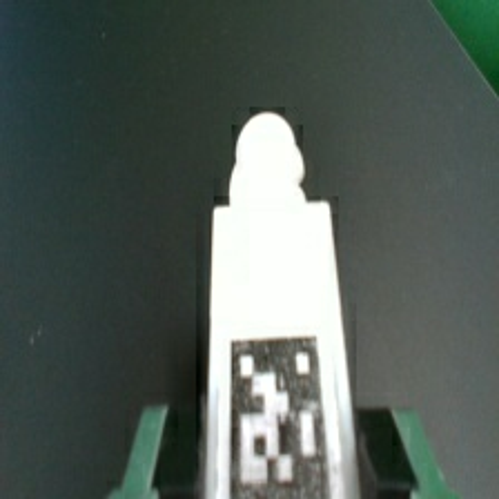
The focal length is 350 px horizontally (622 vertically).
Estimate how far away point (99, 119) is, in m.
0.145
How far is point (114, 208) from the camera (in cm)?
13.0
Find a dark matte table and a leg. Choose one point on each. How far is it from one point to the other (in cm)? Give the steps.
Dark matte table: pixel (90, 201), depth ≈ 13.1 cm
Leg: pixel (272, 312), depth ≈ 7.8 cm
Difference across the image ≈ 6.7 cm
Depth difference = 13.1 − 7.8 = 5.3 cm
Distance = √(difference across the image² + depth difference²) = √(6.7² + 5.3²) = 8.5 cm
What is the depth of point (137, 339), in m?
0.112
